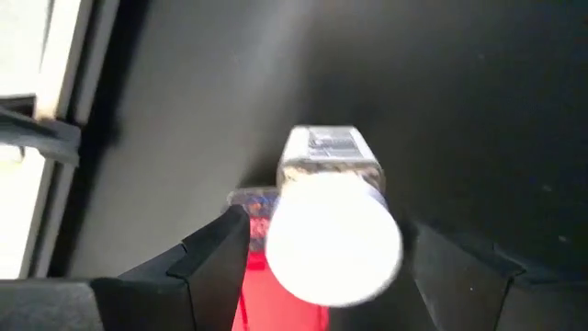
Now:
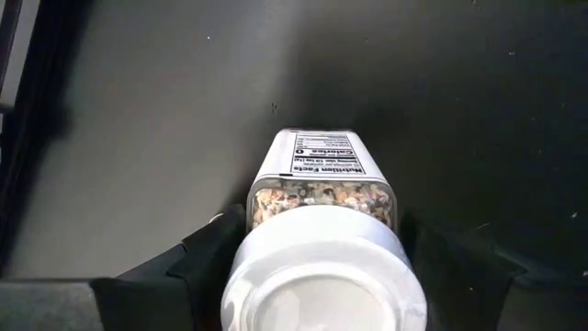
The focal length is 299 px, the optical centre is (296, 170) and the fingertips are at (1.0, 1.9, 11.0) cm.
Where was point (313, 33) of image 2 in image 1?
[323, 37]
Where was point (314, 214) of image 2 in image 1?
[327, 179]
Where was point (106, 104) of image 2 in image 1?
[152, 114]
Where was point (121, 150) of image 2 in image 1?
[164, 152]
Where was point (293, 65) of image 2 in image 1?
[302, 70]
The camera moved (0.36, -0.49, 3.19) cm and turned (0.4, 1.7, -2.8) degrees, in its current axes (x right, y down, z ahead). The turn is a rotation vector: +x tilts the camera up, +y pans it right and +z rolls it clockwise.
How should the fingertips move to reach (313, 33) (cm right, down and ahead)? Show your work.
In image 1: (323, 37)
Lens distortion: small
Corrected for the turn = (323, 37) rotated by (-0.4, -1.7, 2.8) degrees = (320, 41)
Shift in y = 41 − 33 = 8 px, too small to triangulate
Depth ≈ 14.2 cm
Right of the camera = (x − centre x) × depth ÷ focal length = (313 − 296) × 14.2 ÷ 299 = 0.8 cm
Down from the camera = (y − centre y) × depth ÷ focal length = (33 − 170) × 14.2 ÷ 299 = -6.5 cm
Offset = (right, down, depth) − fingertips = (0.8, -6.5, 14.2) − (1.0, 1.9, 11.0) = (-0.2, -8.4, 3.2) cm
Would closing now pinch that exact spot? no
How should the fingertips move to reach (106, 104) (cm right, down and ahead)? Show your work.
In image 1: (152, 114)
Lens distortion: small
Corrected for the turn = (152, 114) rotated by (-0.4, -1.7, 2.8) degrees = (144, 108)
Shift in x = 144 − 106 = 38 px
Pixels from centre = 144 − 296 = -152 px
Depth = (focal length × move right − pixels from centre × move ahead) ÷ shift = (299 × 0.36 − (-152) × 3.19) ÷ 38 = (107.64 − (-484.88)) ÷ 38 = 592.52 ÷ 38 = 15.6 cm
Right of the camera ≈ -10.1 cm
Down from the camera ≈ -3.5 cm
Offset = (right, down, depth) − fingertips = (-10.1, -3.5, 15.6) − (1.0, 1.9, 11.0) = (-11.1, -5.4, 4.6) cm
Would closing now pinch that exact spot? no
